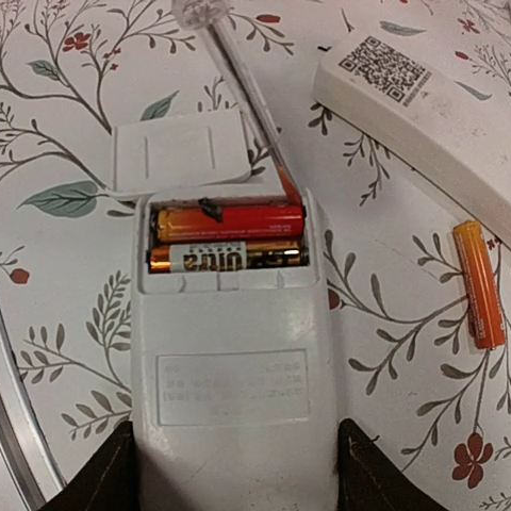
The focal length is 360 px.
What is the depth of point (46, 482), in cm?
9.3
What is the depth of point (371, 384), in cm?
10.0
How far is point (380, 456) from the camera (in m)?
0.07
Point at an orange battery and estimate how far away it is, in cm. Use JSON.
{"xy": [481, 290], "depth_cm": 9.9}
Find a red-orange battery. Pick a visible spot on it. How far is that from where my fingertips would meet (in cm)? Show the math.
Where the fingertips would meet: pixel (238, 439), depth ≈ 9.3 cm
Red-orange battery: pixel (243, 223), depth ≈ 10.1 cm
Ahead = object depth − fingertip depth = 10.1 − 9.3 = 0.8 cm
Right of the fingertips ≈ 0.1 cm
Down from the fingertips ≈ -6.1 cm
Total distance = √(ahead² + right² + down²) = √(0.8² + 0.1² + (-6.1)²) = 6.2 cm
